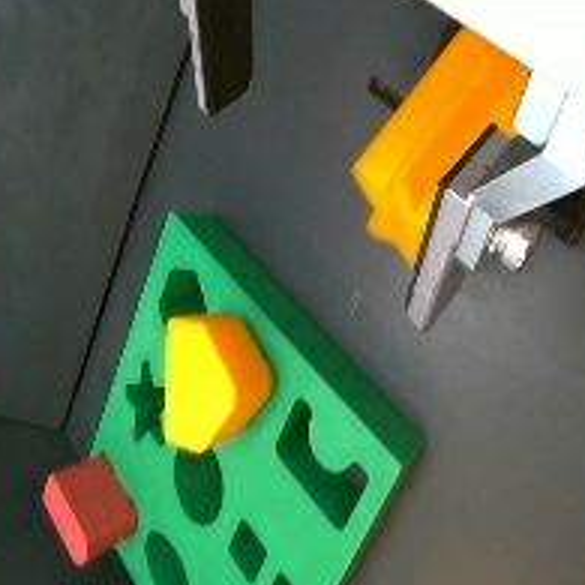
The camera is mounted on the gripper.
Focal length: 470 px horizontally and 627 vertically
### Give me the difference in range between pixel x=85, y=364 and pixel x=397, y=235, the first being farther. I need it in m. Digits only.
0.299

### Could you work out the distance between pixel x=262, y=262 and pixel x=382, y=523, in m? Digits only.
0.177

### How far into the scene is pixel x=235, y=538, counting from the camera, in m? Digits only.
0.358

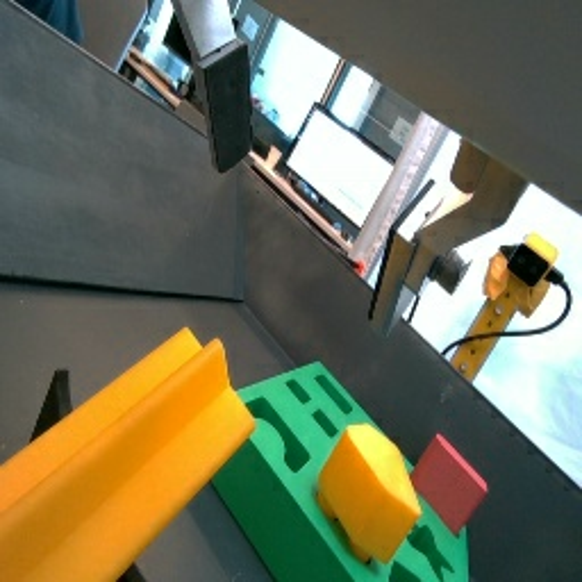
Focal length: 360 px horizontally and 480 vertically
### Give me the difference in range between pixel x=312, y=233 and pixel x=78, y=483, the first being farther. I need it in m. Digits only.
0.488

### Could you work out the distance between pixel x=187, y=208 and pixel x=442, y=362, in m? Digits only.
0.406

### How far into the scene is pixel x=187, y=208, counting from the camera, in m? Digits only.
0.524

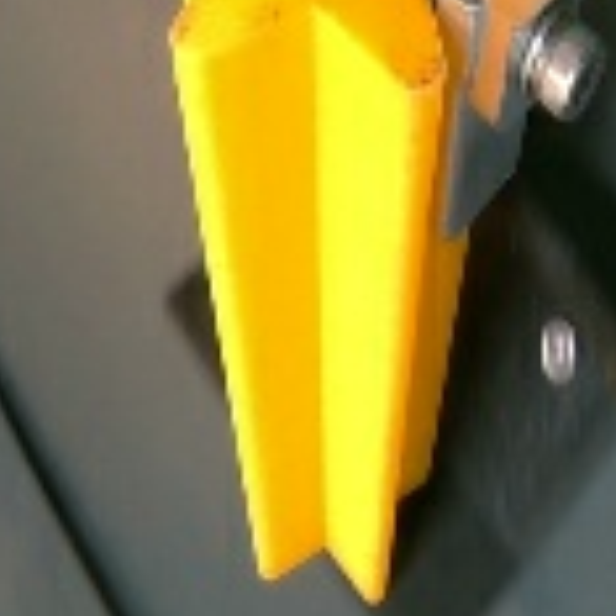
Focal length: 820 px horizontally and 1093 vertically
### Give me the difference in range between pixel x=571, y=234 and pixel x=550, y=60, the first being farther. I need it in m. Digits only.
0.115

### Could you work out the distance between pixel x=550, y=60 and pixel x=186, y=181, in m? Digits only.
0.210

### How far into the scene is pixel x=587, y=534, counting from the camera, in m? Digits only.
0.231

